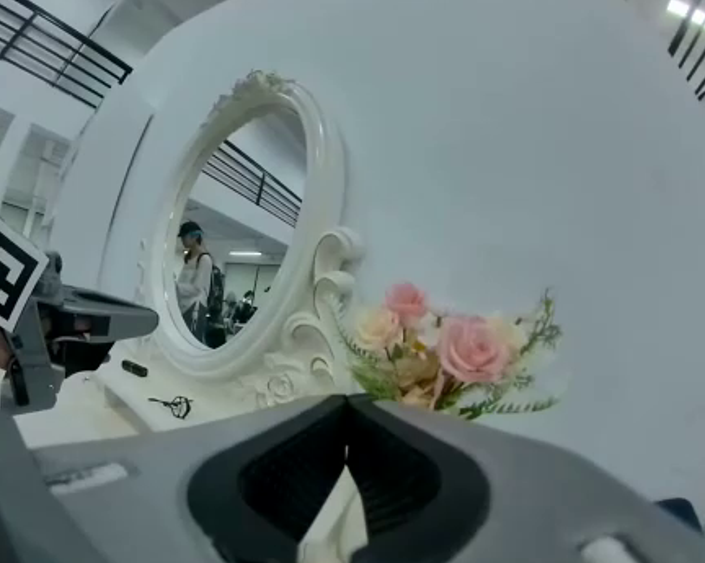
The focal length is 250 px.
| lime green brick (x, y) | not in frame |
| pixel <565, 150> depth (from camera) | 267 millimetres |
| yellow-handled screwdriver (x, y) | not found |
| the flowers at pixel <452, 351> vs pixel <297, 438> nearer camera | pixel <297, 438> |
